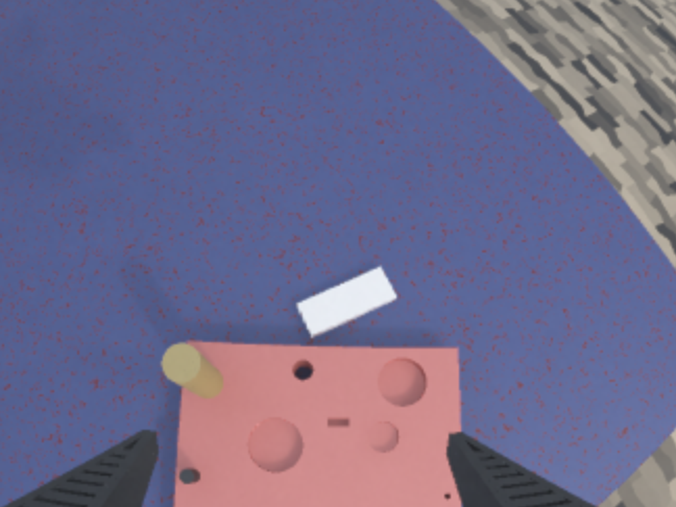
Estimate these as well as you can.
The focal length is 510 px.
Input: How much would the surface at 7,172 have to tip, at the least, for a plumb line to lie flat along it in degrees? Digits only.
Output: 90
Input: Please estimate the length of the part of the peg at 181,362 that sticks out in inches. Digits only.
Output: 2.6
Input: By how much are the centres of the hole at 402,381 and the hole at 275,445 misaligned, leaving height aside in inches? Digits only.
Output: 3.5
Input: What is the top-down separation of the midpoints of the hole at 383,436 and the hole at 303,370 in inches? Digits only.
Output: 2.6
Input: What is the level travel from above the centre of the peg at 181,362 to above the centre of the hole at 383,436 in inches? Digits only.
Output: 4.6
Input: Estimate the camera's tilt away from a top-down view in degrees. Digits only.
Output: 23
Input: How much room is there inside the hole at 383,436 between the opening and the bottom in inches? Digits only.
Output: 0.2
